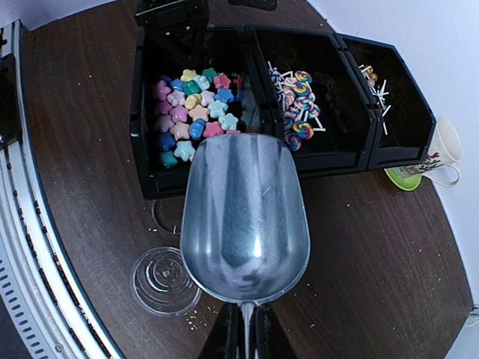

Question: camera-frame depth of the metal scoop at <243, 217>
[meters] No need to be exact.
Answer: 0.11 m

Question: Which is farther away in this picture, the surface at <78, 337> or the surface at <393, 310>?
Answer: the surface at <393, 310>

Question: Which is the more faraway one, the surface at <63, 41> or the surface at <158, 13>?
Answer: the surface at <63, 41>

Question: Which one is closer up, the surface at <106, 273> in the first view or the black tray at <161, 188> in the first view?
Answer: the black tray at <161, 188> in the first view

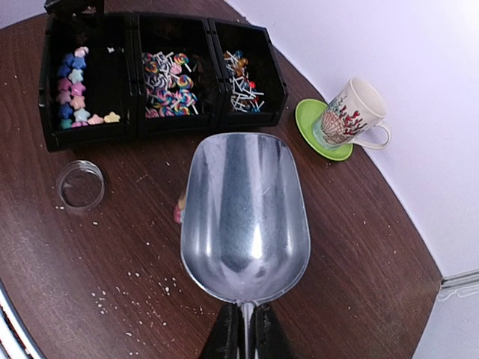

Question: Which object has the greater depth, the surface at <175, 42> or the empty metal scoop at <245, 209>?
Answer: the surface at <175, 42>

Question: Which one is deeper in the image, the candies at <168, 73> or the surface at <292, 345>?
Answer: the candies at <168, 73>

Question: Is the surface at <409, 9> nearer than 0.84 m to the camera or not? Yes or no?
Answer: yes

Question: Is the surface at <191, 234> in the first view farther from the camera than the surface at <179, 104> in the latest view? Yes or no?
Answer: no

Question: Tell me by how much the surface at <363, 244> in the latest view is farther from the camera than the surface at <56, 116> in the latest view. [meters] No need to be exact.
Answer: 0.17 m

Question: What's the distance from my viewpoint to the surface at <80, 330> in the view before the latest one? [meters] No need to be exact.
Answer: 0.24 m

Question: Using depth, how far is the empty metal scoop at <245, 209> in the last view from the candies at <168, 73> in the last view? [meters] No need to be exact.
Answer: 0.32 m

